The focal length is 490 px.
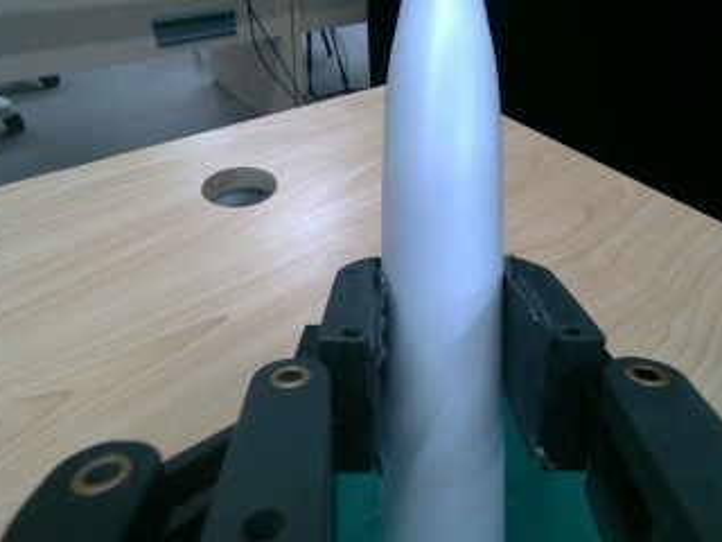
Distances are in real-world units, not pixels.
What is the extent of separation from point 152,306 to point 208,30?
1234 mm

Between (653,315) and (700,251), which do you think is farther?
(700,251)

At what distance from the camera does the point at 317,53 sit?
1.880 m

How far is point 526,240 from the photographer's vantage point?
1.000ft

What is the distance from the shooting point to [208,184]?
0.337m

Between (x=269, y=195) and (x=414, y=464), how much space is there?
26.6 centimetres

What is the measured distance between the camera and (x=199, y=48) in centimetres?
129.1

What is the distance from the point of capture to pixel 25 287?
26.1 centimetres

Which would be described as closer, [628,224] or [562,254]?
[562,254]

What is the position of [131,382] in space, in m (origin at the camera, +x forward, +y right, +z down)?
(0.220, -0.100, 0.049)

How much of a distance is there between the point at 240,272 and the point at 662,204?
29.6cm

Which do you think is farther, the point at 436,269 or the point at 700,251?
the point at 700,251

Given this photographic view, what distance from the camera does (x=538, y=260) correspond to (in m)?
0.290

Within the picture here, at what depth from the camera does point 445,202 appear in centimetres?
8.6

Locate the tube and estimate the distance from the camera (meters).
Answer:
(443, 272), 0.087 meters

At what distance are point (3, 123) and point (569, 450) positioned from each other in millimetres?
1893

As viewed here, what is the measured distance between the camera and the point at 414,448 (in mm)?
89

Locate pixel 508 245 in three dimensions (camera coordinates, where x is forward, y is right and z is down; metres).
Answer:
(0.300, 0.092, -0.016)
